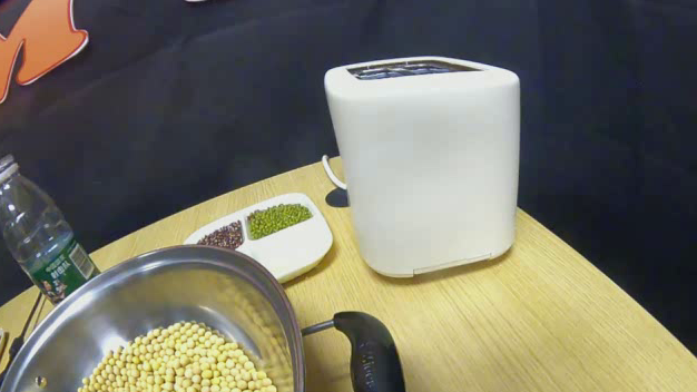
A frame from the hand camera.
Query: Which one is more in the foreground, the spot at pixel [471, 325] or the light wooden tabletop seen at [573, 364]?
Result: the light wooden tabletop seen at [573, 364]
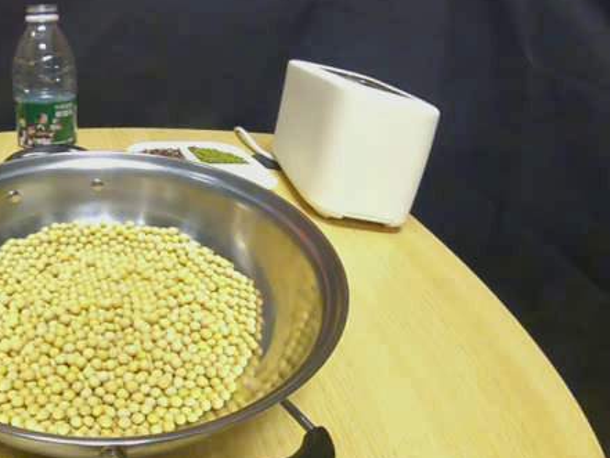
Query: Which one is more in the foreground, the white box-shaped appliance seen at [352, 140] or the spot at pixel [293, 29]?
Result: the white box-shaped appliance seen at [352, 140]
